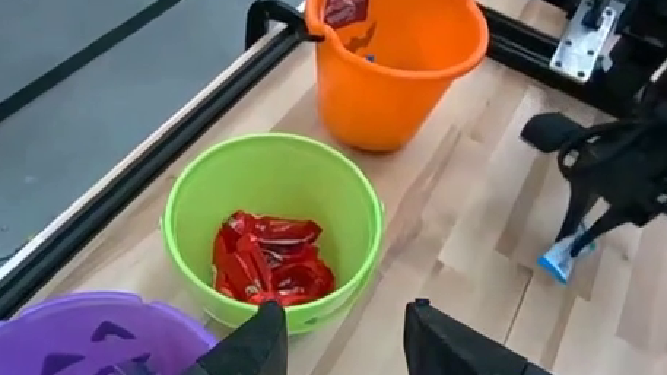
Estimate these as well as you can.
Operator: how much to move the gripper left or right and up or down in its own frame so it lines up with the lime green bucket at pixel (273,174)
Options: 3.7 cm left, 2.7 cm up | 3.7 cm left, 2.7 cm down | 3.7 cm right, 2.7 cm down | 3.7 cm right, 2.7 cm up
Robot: 3.7 cm left, 2.7 cm down
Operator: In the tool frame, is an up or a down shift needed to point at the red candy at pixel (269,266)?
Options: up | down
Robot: down
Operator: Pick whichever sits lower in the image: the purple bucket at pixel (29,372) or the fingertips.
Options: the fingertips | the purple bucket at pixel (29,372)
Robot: the purple bucket at pixel (29,372)
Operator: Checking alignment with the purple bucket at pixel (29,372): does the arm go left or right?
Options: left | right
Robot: left
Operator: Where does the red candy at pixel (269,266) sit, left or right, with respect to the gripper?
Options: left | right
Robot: left
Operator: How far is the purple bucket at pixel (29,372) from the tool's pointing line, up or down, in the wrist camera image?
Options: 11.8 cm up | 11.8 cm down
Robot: 11.8 cm down
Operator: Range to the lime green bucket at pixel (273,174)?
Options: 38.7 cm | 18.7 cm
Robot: 38.7 cm
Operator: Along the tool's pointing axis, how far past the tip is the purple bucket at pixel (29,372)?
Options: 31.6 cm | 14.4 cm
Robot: 14.4 cm
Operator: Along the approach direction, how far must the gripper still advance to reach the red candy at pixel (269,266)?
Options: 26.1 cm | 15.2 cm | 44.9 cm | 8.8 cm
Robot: 26.1 cm
